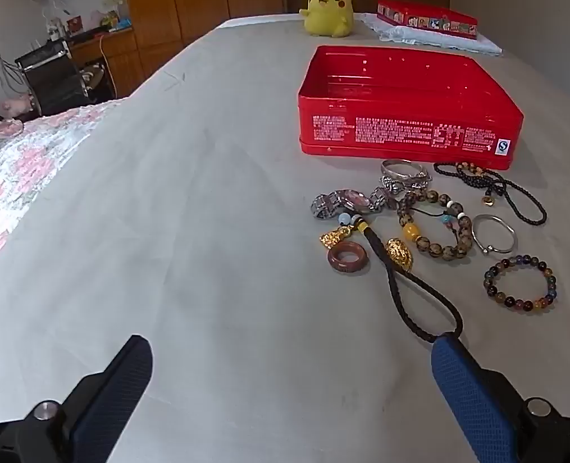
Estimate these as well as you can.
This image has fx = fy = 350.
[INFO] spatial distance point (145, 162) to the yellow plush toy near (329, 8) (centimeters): 63.6
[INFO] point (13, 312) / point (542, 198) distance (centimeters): 53.4
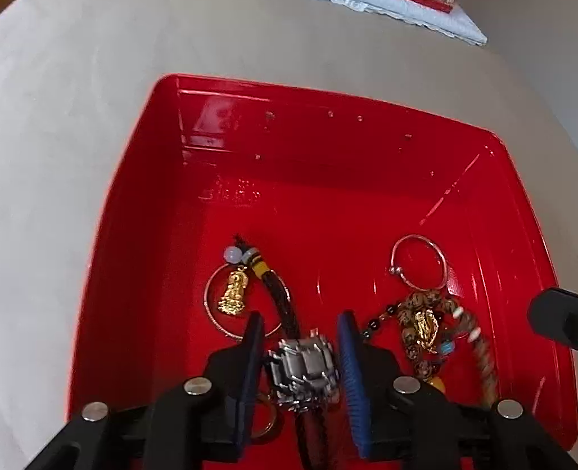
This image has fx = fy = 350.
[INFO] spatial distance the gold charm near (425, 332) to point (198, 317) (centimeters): 14.0
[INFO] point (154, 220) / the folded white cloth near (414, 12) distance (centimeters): 53.1
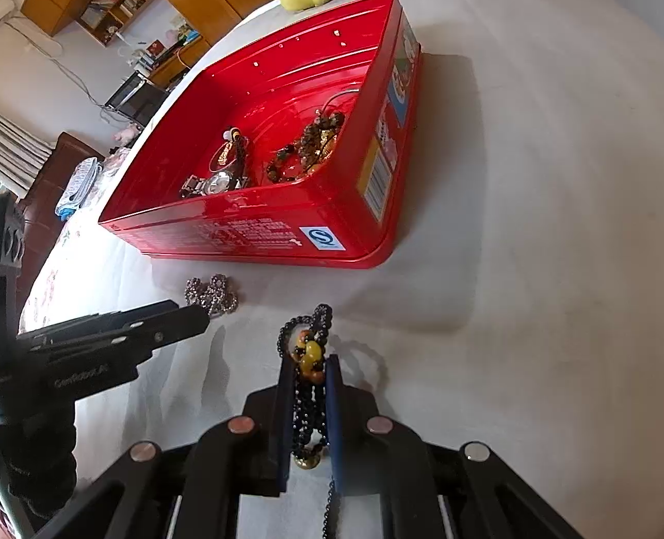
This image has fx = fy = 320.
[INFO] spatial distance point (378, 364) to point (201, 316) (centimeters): 10.9
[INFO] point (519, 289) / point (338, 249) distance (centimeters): 8.5
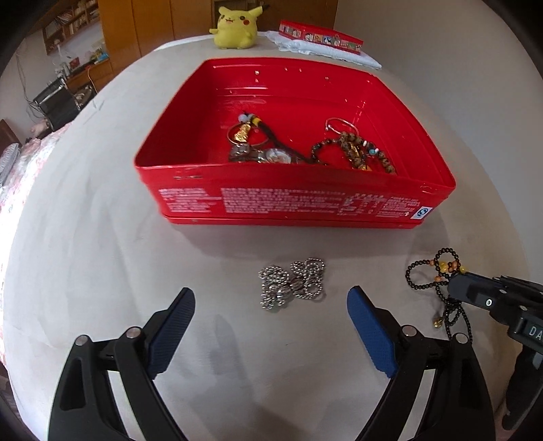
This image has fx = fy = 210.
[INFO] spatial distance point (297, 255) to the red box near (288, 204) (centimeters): 4.1
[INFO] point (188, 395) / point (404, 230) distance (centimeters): 22.9
